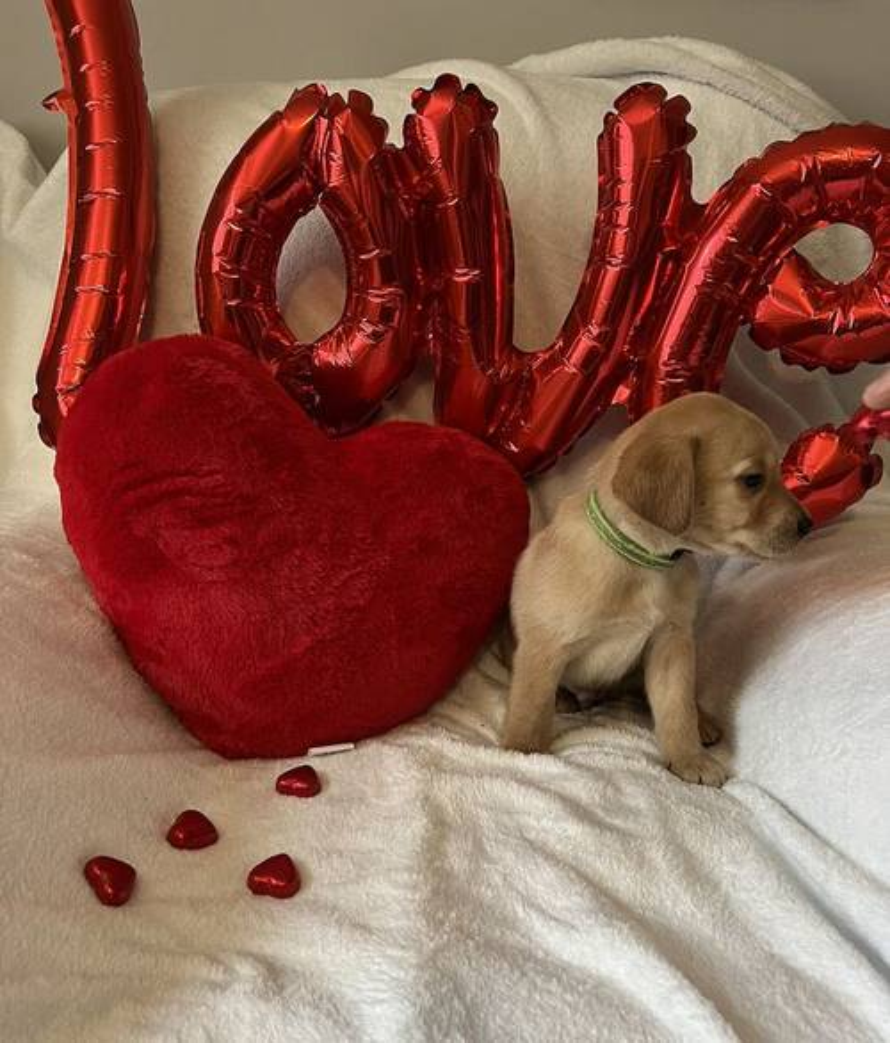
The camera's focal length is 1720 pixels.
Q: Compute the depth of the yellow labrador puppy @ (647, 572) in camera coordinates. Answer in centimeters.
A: 136.0 cm
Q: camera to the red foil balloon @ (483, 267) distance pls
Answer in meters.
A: 1.465 m
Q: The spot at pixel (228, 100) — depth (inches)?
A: 60.4 in
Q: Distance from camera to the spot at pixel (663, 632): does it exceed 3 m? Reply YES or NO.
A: NO
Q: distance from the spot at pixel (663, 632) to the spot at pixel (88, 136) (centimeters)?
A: 63.2 cm
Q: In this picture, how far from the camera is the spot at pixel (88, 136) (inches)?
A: 56.9 in
